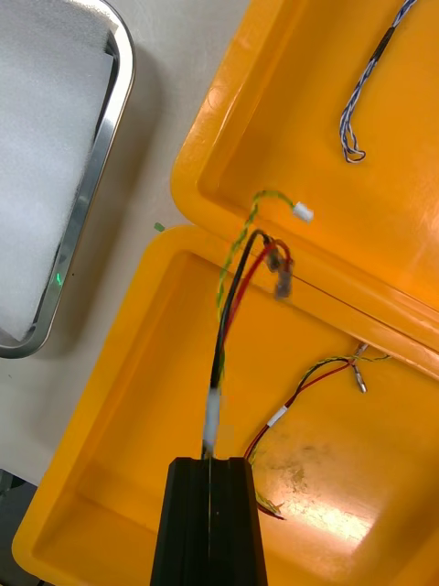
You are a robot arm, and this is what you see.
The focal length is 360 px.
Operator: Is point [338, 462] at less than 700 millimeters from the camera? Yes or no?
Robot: yes
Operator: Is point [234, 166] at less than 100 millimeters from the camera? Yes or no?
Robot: no
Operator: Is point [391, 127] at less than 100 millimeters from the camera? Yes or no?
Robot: no
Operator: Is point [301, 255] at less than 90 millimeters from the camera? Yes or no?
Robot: no
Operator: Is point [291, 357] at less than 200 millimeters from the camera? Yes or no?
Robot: no
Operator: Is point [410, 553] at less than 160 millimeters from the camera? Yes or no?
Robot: no
